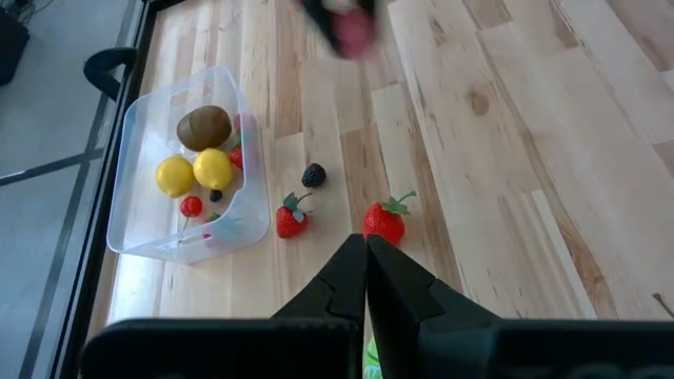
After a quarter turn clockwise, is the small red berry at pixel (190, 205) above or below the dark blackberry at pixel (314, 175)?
above
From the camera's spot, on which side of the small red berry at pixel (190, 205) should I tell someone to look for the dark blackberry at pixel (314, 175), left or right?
right
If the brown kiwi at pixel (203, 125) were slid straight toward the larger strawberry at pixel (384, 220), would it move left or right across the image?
right
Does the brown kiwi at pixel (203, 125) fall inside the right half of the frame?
no
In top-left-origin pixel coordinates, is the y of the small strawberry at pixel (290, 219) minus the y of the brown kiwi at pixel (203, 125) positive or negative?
positive
